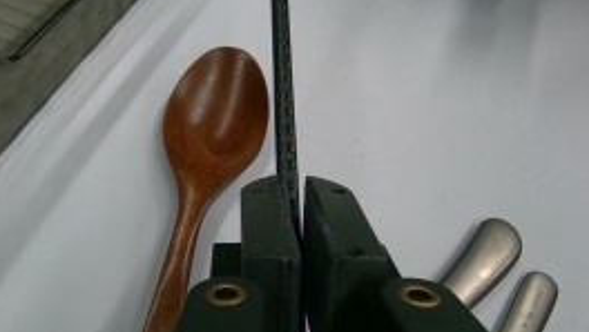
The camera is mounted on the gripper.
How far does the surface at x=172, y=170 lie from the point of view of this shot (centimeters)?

18.0 cm.

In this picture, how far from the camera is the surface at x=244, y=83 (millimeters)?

201 mm.

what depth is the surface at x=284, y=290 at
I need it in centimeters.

7.8 cm.

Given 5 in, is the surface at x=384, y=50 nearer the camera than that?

No.

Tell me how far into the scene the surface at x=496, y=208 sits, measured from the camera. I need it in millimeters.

209 mm.

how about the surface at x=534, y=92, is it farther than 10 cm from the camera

Yes.

